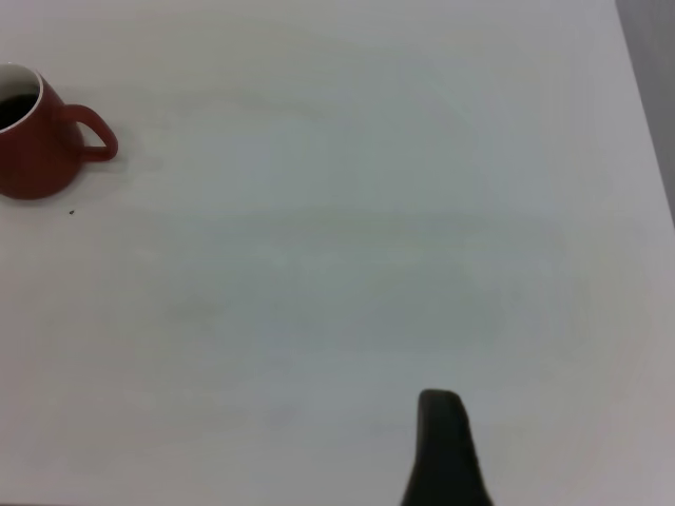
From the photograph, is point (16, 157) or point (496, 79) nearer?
point (16, 157)

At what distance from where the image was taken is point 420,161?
0.603m

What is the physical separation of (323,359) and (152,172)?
0.243 meters

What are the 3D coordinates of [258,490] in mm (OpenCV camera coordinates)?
(-51, 164, 455)

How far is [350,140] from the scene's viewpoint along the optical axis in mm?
615

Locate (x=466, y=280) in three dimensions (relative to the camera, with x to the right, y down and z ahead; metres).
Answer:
(0.114, 0.019, 0.541)

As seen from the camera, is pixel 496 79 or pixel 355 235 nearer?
pixel 355 235

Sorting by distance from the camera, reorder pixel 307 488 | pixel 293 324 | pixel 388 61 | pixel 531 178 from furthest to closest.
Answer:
pixel 388 61 > pixel 531 178 > pixel 293 324 > pixel 307 488

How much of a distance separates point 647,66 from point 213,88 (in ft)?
1.605

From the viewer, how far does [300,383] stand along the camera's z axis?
49.5 cm

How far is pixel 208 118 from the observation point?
628 millimetres

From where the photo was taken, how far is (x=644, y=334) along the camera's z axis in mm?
518

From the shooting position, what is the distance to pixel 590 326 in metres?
0.521

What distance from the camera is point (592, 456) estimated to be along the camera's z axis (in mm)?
469

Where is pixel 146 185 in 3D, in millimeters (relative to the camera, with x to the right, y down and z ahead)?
(-169, -67, 588)

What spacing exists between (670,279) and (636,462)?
0.535 feet

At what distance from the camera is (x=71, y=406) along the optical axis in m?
0.486

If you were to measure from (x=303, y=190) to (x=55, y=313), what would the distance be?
0.233m

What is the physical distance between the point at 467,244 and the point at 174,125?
0.987 ft

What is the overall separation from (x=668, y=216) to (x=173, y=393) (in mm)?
450

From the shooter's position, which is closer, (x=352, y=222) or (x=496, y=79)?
(x=352, y=222)

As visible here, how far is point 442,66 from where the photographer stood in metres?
0.664

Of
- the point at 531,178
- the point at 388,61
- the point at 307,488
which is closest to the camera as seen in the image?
the point at 307,488
